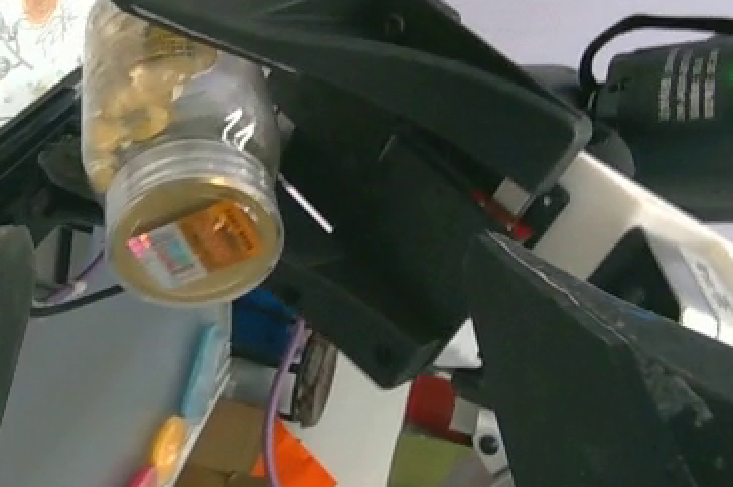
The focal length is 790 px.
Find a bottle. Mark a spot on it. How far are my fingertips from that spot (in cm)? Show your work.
Where the fingertips would meet: at (248, 249), depth ≈ 14.9 cm
Bottle: at (180, 137), depth ≈ 17.7 cm
Forward = object depth - fingertip depth = 17.7 - 14.9 = 2.8 cm
Right of the fingertips ≈ -1.6 cm
Down from the fingertips ≈ -2.2 cm
Straight-line distance = √(forward² + right² + down²) = √(2.8² + (-1.6)² + (-2.2)²) = 3.9 cm
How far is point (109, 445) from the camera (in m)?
0.724
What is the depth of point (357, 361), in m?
0.234
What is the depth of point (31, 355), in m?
0.557
